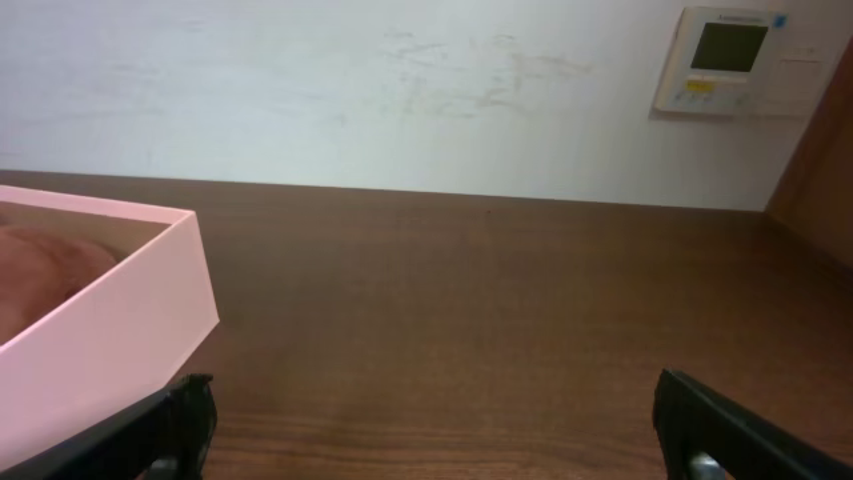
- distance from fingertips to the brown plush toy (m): 0.32
